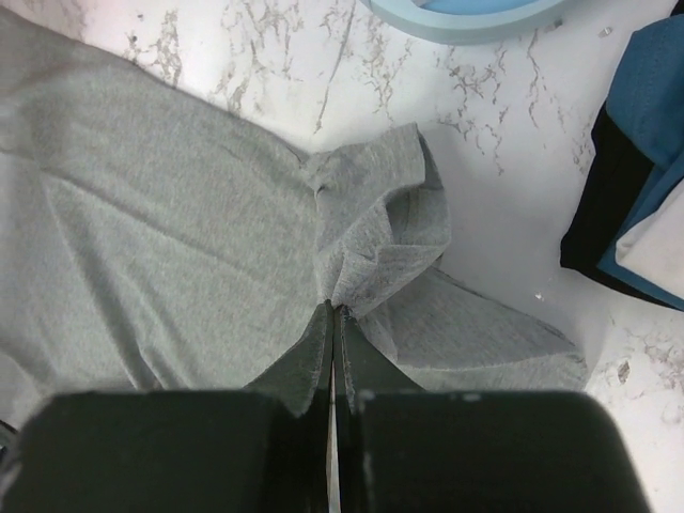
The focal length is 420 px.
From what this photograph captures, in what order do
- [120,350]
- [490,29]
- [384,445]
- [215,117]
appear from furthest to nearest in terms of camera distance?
[120,350], [215,117], [490,29], [384,445]

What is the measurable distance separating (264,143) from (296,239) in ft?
0.248

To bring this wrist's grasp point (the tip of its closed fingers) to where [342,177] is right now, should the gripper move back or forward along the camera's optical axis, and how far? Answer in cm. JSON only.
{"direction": "forward", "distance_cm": 12.0}

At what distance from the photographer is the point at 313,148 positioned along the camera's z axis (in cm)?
30.0

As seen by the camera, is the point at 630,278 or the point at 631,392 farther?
the point at 631,392

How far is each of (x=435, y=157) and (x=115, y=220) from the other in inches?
11.45

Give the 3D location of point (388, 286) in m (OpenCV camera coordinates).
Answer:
(0.019, 0.011, 0.163)

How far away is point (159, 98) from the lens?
0.343 metres

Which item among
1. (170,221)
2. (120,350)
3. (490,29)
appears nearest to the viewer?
(490,29)

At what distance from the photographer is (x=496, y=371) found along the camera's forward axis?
26.0 centimetres

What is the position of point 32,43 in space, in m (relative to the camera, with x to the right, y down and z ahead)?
(-0.291, -0.203, 0.392)

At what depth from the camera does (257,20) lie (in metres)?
0.304

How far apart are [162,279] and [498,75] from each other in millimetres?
307

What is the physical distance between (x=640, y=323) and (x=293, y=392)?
24.3cm

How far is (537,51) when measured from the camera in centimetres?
24.0

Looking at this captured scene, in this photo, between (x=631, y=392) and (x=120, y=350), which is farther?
(x=120, y=350)

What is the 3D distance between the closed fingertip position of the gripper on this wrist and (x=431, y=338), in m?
0.136

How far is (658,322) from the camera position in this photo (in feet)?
0.768

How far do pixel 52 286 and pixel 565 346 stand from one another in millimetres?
468

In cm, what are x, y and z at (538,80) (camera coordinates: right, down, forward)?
(11.6, -10.3, 24.2)

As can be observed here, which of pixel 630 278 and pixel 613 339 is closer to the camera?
pixel 630 278

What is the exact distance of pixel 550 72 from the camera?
0.783 feet

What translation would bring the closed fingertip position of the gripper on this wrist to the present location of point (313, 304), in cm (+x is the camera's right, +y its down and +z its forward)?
(-1.8, 1.4, 16.4)

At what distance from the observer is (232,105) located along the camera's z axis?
32.1 cm

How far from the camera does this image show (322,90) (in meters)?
0.292

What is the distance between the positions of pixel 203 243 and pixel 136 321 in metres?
0.113

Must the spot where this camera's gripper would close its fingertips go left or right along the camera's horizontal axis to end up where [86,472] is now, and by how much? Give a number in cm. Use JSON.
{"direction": "left", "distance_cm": 1.7}
